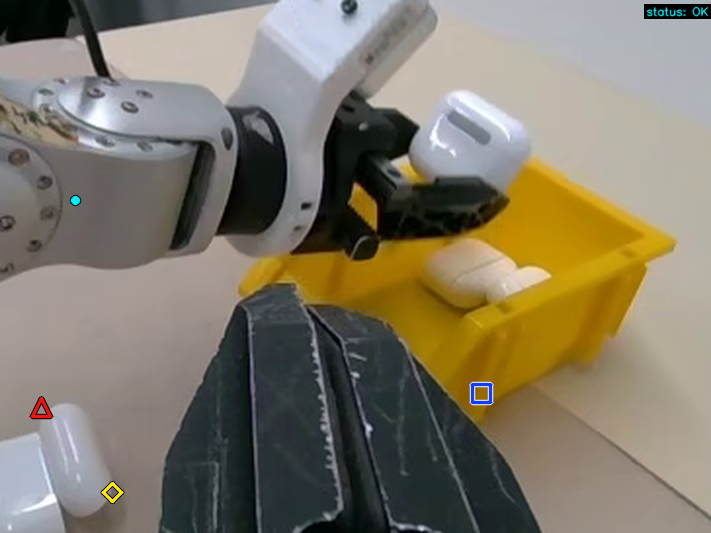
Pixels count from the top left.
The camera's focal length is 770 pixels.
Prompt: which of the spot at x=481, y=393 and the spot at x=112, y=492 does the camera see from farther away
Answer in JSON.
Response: {"answer": "spot at x=481, y=393"}

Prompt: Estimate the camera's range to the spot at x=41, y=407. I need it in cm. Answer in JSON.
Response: {"answer_cm": 32.3}

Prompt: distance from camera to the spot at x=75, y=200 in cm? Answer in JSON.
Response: {"answer_cm": 23.0}

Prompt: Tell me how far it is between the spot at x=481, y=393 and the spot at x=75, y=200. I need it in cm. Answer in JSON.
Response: {"answer_cm": 19.5}

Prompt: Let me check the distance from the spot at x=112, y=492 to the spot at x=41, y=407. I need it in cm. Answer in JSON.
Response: {"answer_cm": 5.6}

